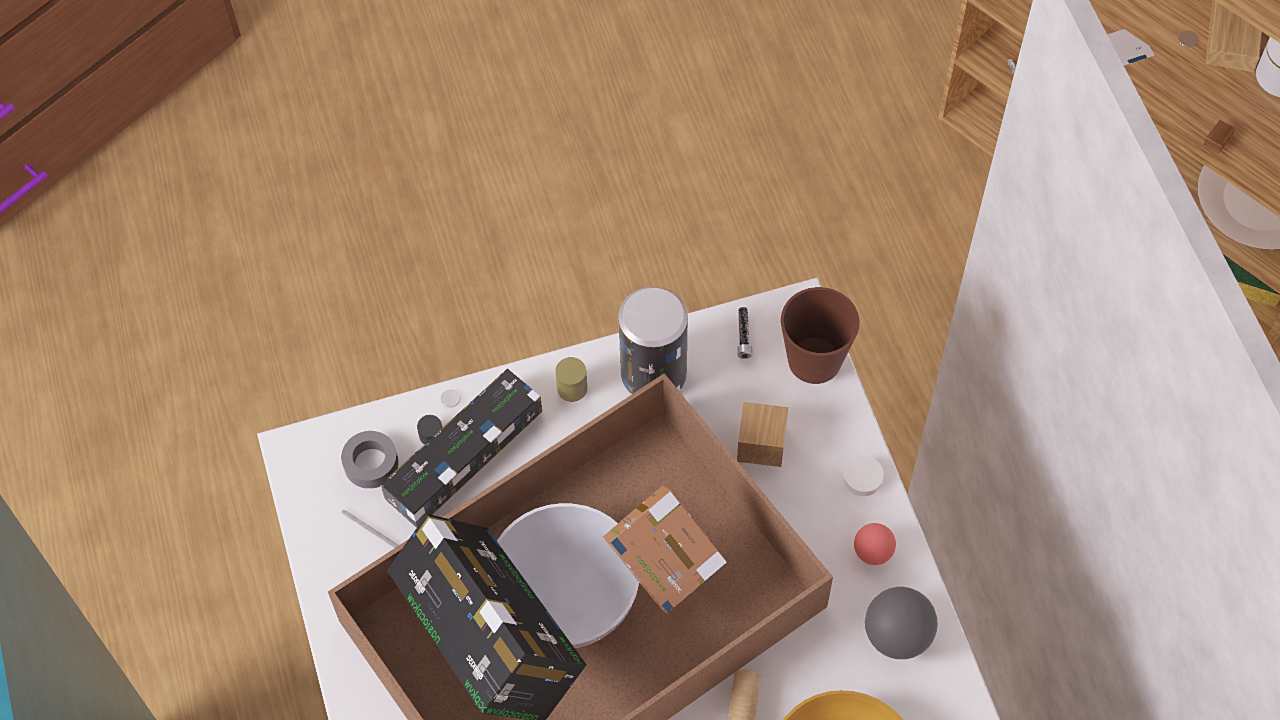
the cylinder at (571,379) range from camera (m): 1.99
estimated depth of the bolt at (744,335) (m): 2.04
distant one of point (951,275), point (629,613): point (951,275)
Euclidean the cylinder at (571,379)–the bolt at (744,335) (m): 0.18
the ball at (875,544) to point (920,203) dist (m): 1.15
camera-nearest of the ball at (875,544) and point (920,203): ball at (875,544)
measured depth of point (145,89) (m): 3.00
